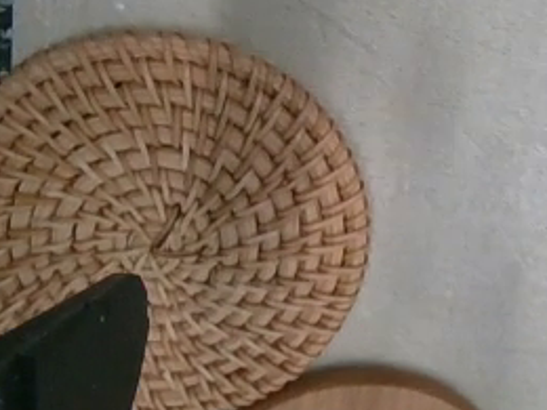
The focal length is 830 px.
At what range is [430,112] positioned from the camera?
0.618 feet

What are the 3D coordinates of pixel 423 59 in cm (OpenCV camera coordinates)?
(3.4, -3.3, 18.4)

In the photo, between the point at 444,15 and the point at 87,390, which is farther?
the point at 444,15

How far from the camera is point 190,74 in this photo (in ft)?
0.597

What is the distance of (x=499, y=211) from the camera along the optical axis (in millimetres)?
198

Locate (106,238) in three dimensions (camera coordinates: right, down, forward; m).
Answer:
(-0.037, 0.008, 0.195)

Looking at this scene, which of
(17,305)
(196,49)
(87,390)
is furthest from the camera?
(17,305)

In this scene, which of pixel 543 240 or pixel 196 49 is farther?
pixel 543 240

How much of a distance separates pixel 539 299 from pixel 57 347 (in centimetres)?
13.4

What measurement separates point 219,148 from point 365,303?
0.056 meters

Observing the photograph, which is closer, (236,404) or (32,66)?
(32,66)

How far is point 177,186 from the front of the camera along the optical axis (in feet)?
0.629

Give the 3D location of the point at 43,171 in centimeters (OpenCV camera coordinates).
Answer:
(-5.0, -0.7, 19.0)

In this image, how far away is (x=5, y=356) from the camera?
0.354 feet

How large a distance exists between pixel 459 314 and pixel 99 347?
108 mm

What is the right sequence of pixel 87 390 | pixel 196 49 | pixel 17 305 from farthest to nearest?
pixel 17 305 > pixel 196 49 > pixel 87 390

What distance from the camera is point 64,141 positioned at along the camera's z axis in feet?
0.616

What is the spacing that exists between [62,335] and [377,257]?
10.1 centimetres

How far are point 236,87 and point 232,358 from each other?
0.069 meters

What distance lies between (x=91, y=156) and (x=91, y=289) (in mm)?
55

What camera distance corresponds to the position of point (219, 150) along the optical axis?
0.187m

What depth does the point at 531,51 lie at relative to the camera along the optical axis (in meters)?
0.183

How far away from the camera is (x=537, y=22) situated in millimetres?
180
